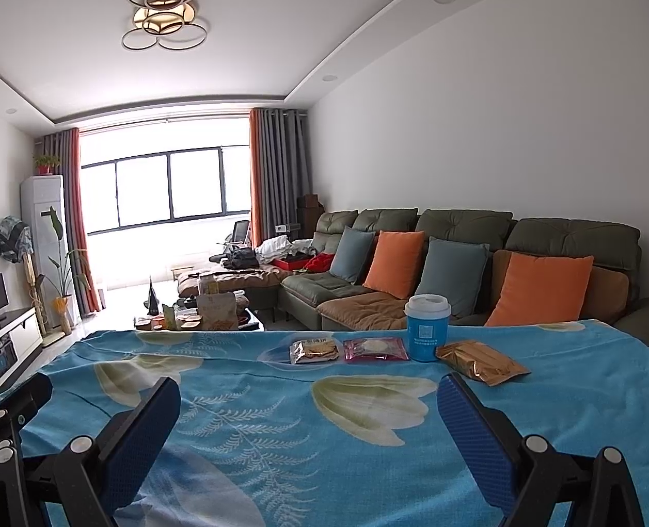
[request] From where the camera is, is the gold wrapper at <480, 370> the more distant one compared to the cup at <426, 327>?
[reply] nope
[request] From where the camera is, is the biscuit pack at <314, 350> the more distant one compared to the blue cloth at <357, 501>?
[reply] yep
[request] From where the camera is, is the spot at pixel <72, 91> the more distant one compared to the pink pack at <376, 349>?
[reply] yep
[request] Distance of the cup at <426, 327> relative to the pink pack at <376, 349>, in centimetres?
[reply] Approximately 7 centimetres.
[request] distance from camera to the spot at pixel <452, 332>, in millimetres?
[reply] Estimated at 390 millimetres.
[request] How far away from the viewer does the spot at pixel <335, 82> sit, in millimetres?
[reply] Its depth is about 2758 millimetres.
